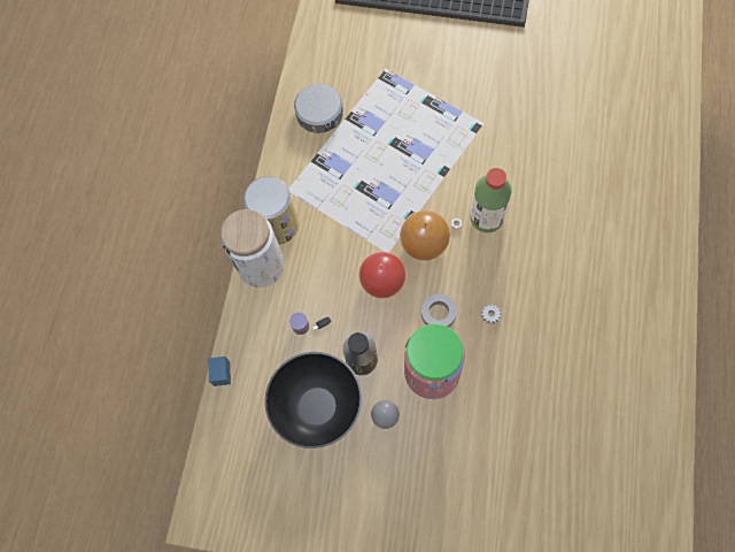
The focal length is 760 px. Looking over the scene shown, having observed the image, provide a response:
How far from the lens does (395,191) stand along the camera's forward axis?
1.290 m

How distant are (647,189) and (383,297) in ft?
1.591

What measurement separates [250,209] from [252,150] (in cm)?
129.9

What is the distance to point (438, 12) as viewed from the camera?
1.403m

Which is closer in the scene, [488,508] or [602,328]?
[488,508]

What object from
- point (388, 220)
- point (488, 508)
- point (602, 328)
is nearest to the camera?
point (488, 508)

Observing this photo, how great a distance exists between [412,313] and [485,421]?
20.3cm

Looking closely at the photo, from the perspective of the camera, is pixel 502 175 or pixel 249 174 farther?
pixel 249 174

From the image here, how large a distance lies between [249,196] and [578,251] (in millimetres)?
536

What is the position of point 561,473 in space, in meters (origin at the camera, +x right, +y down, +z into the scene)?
(0.284, 0.289, 1.113)

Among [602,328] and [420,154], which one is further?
[420,154]

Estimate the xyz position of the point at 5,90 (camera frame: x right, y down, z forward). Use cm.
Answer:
(-120.0, -61.4, 251.0)

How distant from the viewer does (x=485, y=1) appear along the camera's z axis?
140.1 cm

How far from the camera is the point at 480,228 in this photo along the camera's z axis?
124.5cm

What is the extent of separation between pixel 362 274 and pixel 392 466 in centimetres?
29.4

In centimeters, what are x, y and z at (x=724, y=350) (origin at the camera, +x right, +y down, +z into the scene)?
(98.0, 20.4, 208.3)

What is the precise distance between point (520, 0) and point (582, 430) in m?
0.786

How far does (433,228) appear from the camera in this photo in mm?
1183

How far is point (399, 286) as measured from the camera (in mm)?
1182

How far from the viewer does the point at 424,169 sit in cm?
130.2

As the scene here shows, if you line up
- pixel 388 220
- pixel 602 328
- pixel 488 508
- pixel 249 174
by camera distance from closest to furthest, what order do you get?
pixel 488 508 < pixel 602 328 < pixel 388 220 < pixel 249 174

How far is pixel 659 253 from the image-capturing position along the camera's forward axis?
122.7 cm

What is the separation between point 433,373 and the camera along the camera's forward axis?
104.5cm
